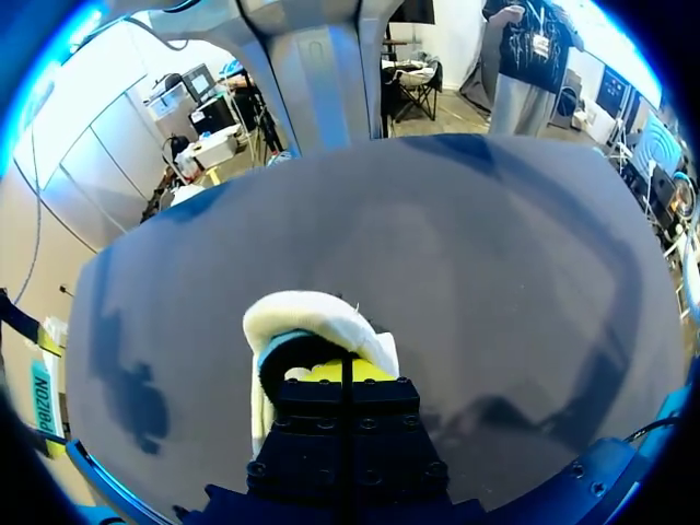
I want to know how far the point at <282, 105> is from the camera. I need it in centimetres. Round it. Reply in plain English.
I'd estimate 52 cm.
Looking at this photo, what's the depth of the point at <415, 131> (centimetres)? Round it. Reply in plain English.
It's about 161 cm away.
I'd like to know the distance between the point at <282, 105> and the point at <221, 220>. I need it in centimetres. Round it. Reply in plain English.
They're about 46 cm apart.
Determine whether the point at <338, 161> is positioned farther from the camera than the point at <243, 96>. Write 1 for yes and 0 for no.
0
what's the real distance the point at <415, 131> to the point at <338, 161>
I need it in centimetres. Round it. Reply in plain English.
About 172 cm apart.
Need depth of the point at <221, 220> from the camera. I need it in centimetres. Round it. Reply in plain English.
About 29 cm.
